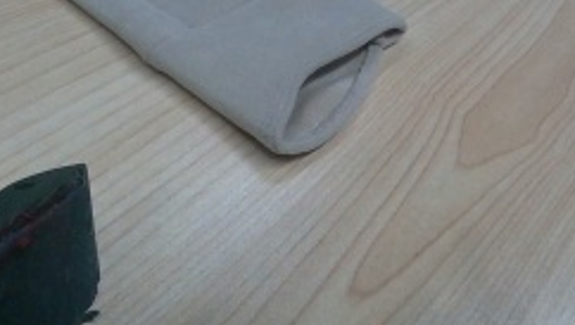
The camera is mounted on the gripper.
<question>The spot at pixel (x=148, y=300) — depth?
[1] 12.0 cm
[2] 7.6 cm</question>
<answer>[1]</answer>
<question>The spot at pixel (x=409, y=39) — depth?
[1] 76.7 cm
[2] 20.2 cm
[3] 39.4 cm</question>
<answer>[2]</answer>
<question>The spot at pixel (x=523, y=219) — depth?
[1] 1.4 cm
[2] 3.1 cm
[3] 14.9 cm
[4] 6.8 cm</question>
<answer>[3]</answer>
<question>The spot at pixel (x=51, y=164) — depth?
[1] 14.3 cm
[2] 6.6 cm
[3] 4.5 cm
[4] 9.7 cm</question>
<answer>[1]</answer>
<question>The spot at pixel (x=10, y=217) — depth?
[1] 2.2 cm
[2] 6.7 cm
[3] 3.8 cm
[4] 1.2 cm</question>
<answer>[2]</answer>
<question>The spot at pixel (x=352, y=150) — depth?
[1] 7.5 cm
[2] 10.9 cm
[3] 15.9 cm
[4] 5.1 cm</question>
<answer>[3]</answer>
